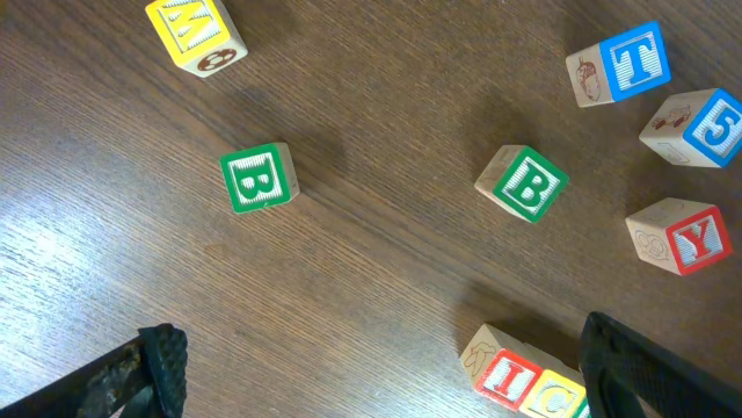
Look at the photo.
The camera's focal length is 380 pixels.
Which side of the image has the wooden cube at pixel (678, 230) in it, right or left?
Right
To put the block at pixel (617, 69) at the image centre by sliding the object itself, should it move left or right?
Left
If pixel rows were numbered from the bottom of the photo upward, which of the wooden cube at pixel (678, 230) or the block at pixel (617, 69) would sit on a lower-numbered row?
The wooden cube
